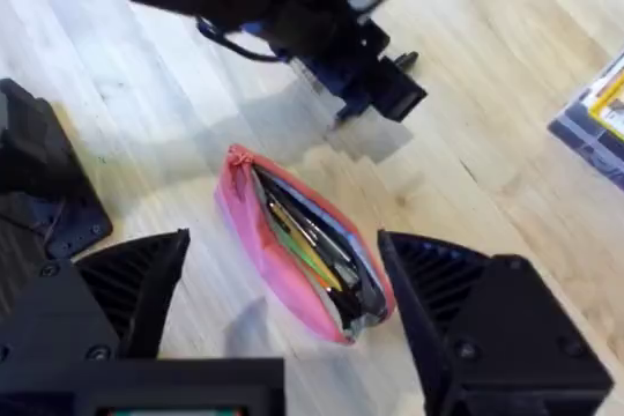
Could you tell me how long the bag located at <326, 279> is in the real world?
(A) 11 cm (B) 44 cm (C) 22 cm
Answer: C
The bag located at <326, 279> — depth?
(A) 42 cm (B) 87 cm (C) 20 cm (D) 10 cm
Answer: A
